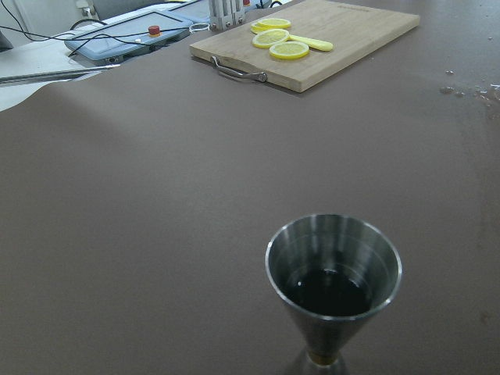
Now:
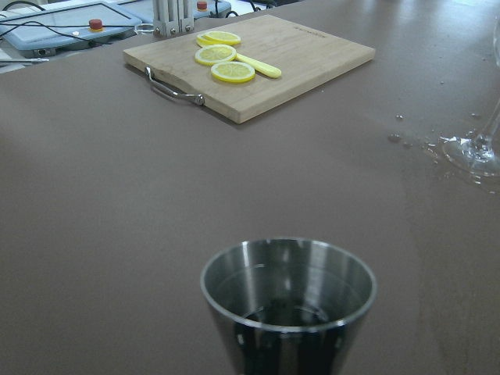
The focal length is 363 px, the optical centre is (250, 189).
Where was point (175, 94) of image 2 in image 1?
[240, 74]
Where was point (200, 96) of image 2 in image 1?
[263, 73]
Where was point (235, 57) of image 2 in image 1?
[289, 38]
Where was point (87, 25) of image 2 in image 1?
[147, 32]
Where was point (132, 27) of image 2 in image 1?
[186, 28]
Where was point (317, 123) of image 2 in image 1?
[371, 85]
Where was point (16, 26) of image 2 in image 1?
[87, 40]
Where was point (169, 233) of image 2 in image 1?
[257, 179]
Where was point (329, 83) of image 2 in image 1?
[378, 51]
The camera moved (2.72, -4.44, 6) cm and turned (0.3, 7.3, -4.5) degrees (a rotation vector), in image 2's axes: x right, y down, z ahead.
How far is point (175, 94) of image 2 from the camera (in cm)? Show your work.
In image 1: (240, 74)
Lens distortion: small
Without the rotation = (240, 74) rotated by (-0.3, -7.3, 4.5) degrees = (203, 73)
Disparity in x = 203 - 175 = 28 px
Pixels from centre = 203 - 250 = -47 px
Depth = (focal length * move right - pixels from centre * move ahead) / disparity = (363 * 2.72 - (-47) * 6) / 28 = (987.36 - (-282)) / 28 = 1269.36 / 28 = 45.3 cm
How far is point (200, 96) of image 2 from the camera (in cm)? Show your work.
In image 1: (263, 73)
Lens distortion: small
Without the rotation = (263, 73) rotated by (-0.3, -7.3, 4.5) degrees = (226, 74)
Disparity in x = 226 - 200 = 26 px
Pixels from centre = 226 - 250 = -24 px
Depth = (focal length * move right - pixels from centre * move ahead) / disparity = (363 * 2.72 - (-24) * 6) / 26 = (987.36 - (-144)) / 26 = 1131.36 / 26 = 43.5 cm
